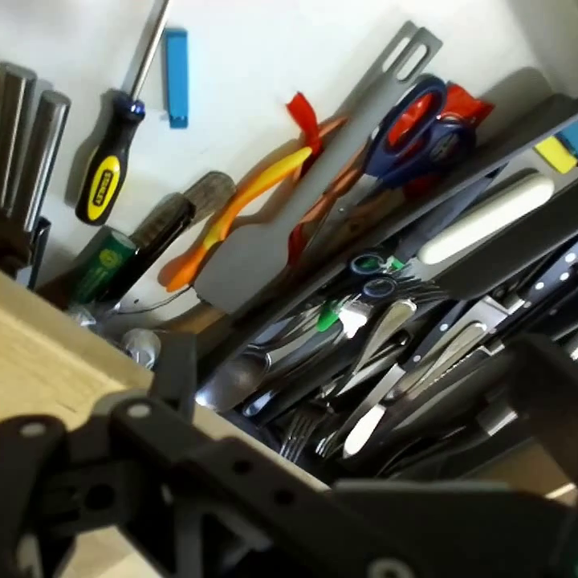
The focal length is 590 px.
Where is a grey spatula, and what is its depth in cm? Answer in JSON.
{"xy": [244, 267], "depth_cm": 46.8}
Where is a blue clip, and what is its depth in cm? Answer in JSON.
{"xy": [176, 38], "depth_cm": 37.0}
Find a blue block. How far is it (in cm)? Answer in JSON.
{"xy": [575, 135], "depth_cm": 40.0}
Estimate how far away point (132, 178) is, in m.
0.433
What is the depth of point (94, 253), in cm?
45.4
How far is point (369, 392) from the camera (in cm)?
55.5
